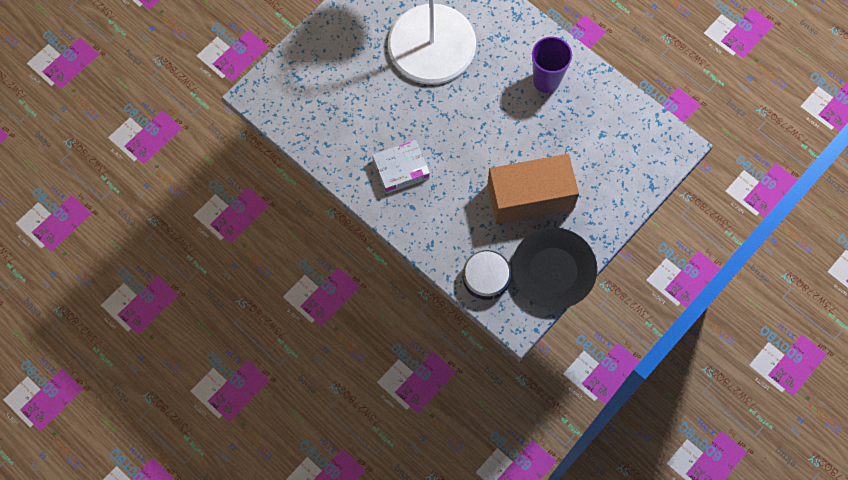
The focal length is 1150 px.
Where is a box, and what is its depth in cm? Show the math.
Location: (401, 166)
Endpoints: (378, 174), (423, 158)
Size in the image = √((423 − 378)² + (174 − 158)²) = 48 px
Real size ≈ 8.8 cm
Depth = focal length × real size ÷ size in the image = 1150 × 8.8 ÷ 48 = 210.8 cm
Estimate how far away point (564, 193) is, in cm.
202.3
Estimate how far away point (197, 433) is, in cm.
269.8
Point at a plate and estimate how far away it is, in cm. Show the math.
Location: (554, 268)
Endpoints: (512, 268), (596, 268)
Size in the image = 596 − 512 = 84 px
Real size ≈ 14.9 cm
Depth = focal length × real size ÷ size in the image = 1150 × 14.9 ÷ 84 = 204.0 cm
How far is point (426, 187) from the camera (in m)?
2.116
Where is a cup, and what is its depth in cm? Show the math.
Location: (550, 60)
Endpoints: (552, 37), (552, 91)
Size in the image = 91 − 37 = 54 px
Real size ≈ 10.0 cm
Depth = focal length × real size ÷ size in the image = 1150 × 10.0 ÷ 54 = 213.0 cm
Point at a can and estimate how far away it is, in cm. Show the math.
Location: (486, 275)
Endpoints: (487, 250), (487, 299)
Size in the image = 299 − 250 = 49 px
Real size ≈ 8.8 cm
Depth = focal length × real size ÷ size in the image = 1150 × 8.8 ÷ 49 = 206.5 cm
